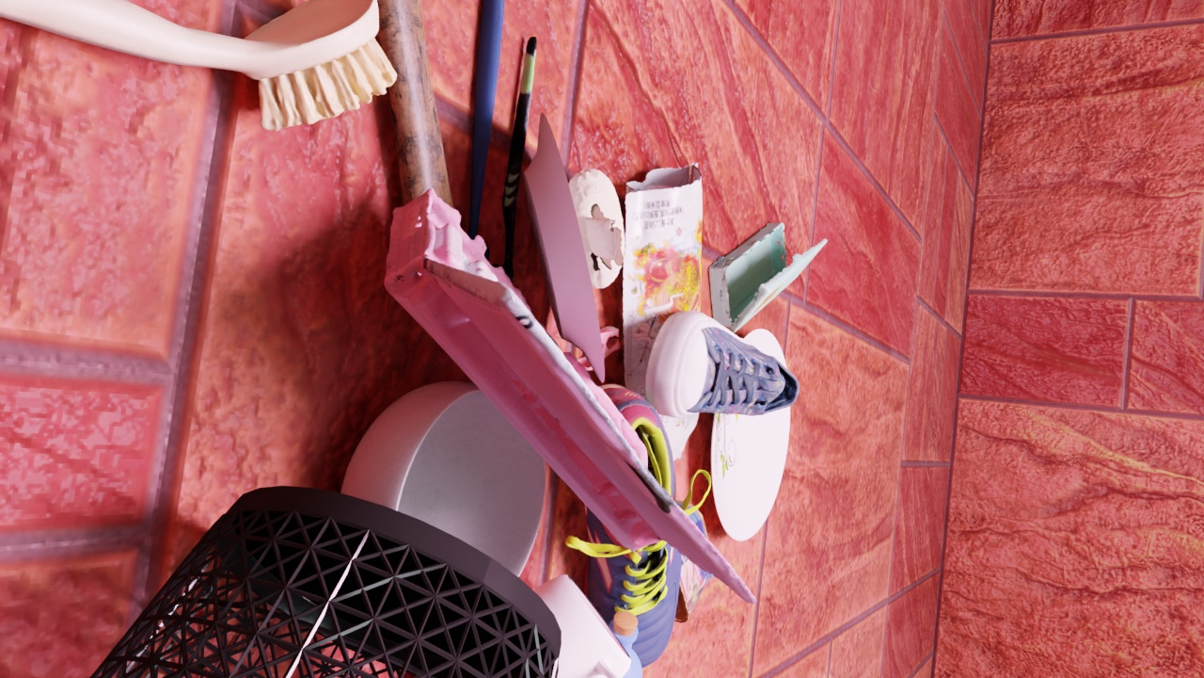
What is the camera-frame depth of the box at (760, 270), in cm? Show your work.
Edges: (725, 327), (825, 239)
Physical span parallel to the image plane ≈ 14.4 cm
Apparent span = √((825 - 725)² + (327 - 239)²) = 133 px
Focal length ≈ 860 px
Depth = focal length × physical span / apparent span = 860 × 14.4 / 133 = 93.1 cm
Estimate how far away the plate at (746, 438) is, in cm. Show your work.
Edges: (751, 330), (750, 538)
Physical span parallel to the image plane ≈ 22.7 cm
Apparent span = √((751 - 750)² + (538 - 330)²) = 208 px
Depth = focal length × physical span / apparent span = 860 × 22.7 / 208 = 93.9 cm
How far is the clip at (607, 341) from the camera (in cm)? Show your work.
Edges: (580, 363), (619, 329)
Physical span parallel to the image plane ≈ 4.0 cm
Apparent span = √((619 - 580)² + (363 - 329)²) = 52 px
Depth = focal length × physical span / apparent span = 860 × 4.0 / 52 = 66.2 cm
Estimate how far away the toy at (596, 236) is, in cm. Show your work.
Edges: (586, 169), (612, 282)
Physical span parallel to the image plane ≈ 8.4 cm
Apparent span = √((612 - 586)² + (282 - 169)²) = 116 px
Depth = focal length × physical span / apparent span = 860 × 8.4 / 116 = 62.3 cm
